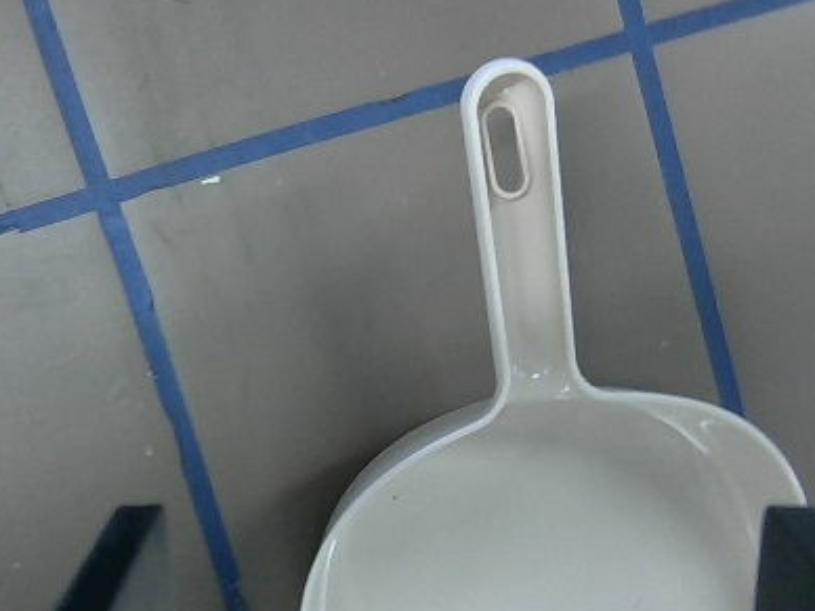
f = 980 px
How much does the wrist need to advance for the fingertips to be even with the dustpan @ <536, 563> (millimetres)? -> 258 millimetres
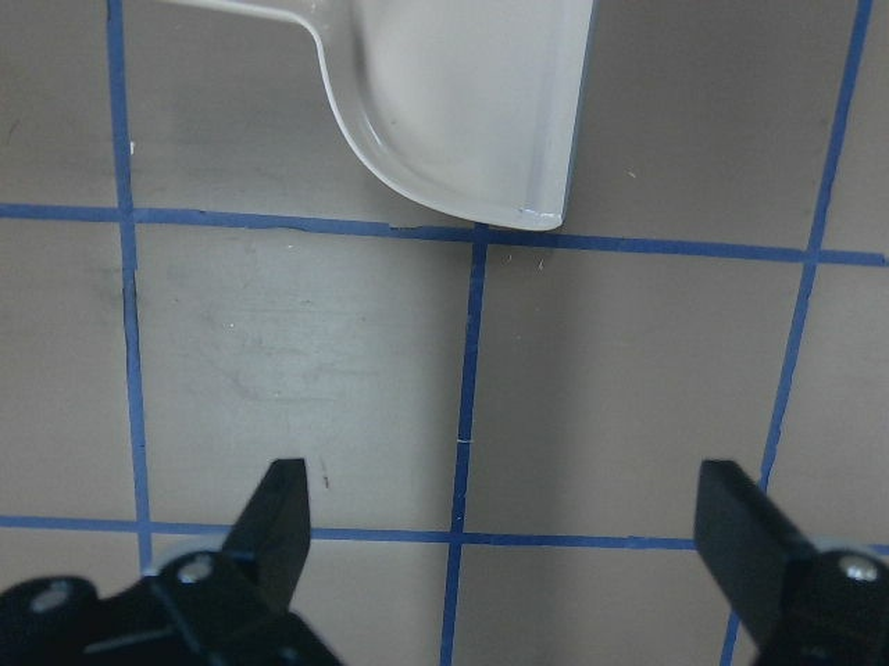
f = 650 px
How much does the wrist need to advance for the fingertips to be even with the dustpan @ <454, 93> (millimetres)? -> 292 millimetres
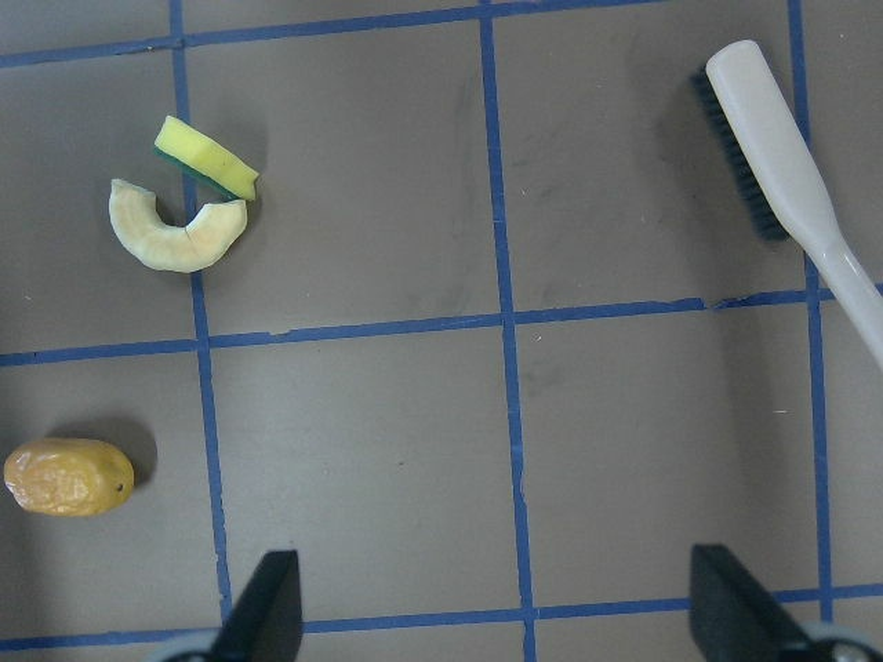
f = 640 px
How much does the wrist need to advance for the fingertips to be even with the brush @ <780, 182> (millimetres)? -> 297 millimetres
